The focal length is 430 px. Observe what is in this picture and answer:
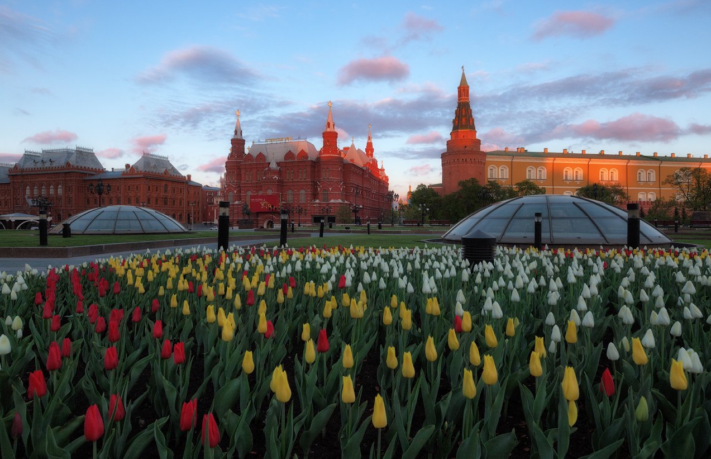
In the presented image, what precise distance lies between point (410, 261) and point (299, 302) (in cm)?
265

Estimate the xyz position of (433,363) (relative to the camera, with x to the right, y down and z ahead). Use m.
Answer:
(0.44, 0.75, 2.39)

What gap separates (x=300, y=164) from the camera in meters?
76.3

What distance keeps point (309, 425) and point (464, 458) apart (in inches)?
30.6

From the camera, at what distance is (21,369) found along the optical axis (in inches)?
98.9

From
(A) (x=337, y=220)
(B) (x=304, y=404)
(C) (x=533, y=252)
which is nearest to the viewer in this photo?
(B) (x=304, y=404)

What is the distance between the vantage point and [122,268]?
5002 millimetres

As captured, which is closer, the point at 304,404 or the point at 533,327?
the point at 304,404

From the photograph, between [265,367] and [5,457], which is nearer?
[5,457]

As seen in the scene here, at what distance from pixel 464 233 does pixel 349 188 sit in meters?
64.5

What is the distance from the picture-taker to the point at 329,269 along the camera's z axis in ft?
19.3

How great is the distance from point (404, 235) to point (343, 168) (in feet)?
178

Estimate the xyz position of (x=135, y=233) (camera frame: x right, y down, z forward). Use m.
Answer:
(-12.53, 0.22, 24.26)

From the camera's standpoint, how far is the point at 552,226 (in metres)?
13.0

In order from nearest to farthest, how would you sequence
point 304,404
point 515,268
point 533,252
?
point 304,404, point 515,268, point 533,252

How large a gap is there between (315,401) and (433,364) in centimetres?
76

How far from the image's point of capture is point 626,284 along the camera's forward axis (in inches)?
140

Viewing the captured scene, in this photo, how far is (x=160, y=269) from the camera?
557 cm

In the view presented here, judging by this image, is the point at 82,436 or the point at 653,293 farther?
the point at 653,293

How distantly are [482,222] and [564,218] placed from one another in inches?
96.5

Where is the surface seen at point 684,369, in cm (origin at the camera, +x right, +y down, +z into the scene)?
(157, 67, 203)

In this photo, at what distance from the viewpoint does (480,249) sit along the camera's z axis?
627 centimetres

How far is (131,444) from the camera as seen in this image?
5.39 feet
